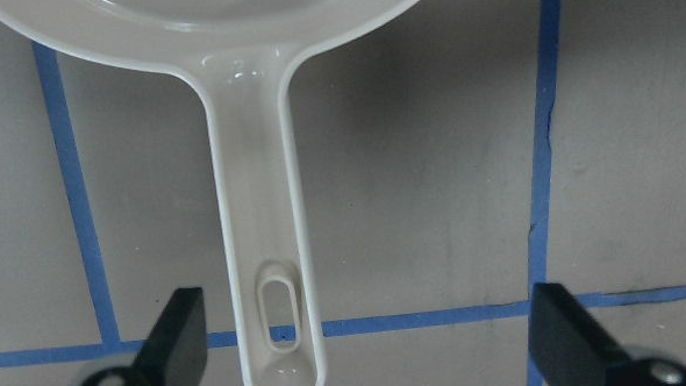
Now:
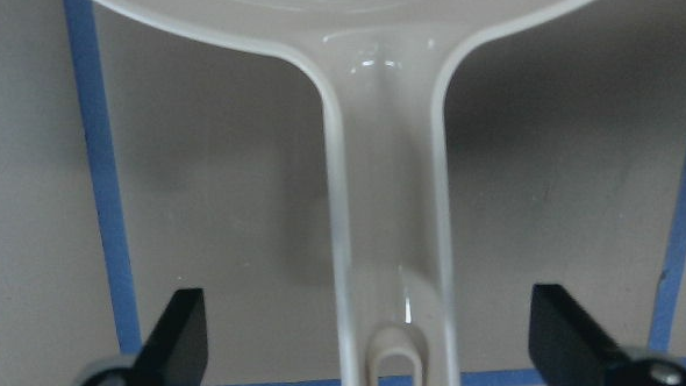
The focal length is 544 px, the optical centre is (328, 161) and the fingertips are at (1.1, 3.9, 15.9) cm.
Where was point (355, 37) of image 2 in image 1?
[225, 56]
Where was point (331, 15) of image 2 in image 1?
[213, 41]
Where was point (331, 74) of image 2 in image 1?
[209, 86]
